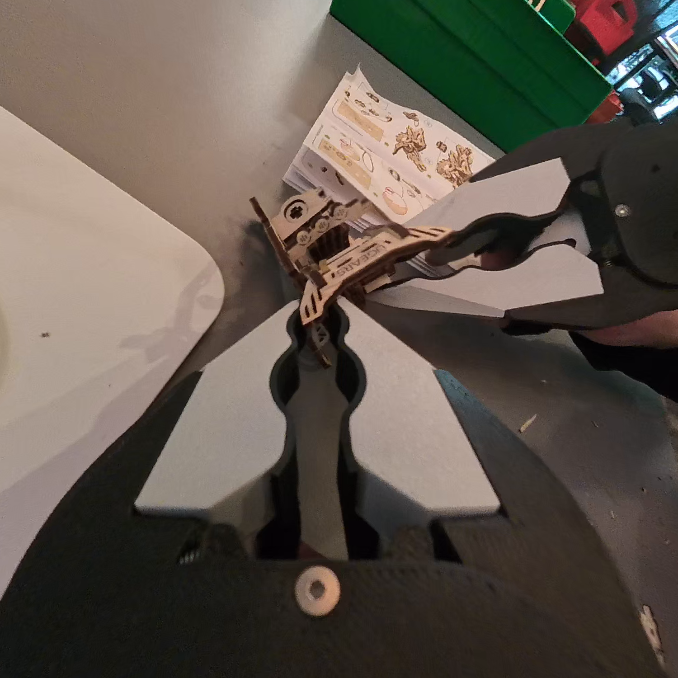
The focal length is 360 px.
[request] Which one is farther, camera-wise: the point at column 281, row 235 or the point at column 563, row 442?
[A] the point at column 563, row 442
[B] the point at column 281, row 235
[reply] A
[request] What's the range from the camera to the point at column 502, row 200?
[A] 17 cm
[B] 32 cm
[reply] A
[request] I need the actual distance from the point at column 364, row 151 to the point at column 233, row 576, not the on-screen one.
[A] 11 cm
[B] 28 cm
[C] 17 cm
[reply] B
